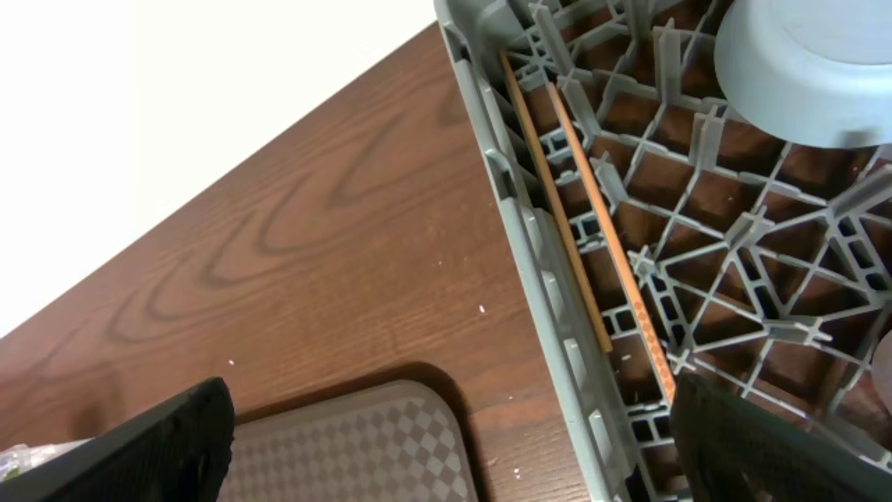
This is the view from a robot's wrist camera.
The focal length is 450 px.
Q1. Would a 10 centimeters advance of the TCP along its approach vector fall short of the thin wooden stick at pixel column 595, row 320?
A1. yes

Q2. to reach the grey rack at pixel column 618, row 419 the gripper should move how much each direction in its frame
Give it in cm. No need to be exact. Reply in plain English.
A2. 10 centimeters right, 13 centimeters down and 13 centimeters forward in the gripper frame.

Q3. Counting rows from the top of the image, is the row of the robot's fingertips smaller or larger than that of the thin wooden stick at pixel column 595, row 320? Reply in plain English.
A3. The row number is larger for the robot's fingertips.

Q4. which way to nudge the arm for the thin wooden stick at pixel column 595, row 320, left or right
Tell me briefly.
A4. Right, no doubt.

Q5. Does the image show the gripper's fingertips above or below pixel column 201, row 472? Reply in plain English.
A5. The gripper's fingertips appear above pixel column 201, row 472 in the image.

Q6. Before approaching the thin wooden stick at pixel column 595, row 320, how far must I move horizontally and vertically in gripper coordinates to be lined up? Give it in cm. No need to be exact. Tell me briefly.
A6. The gripper should go 10 centimeters right and 9 centimeters down.

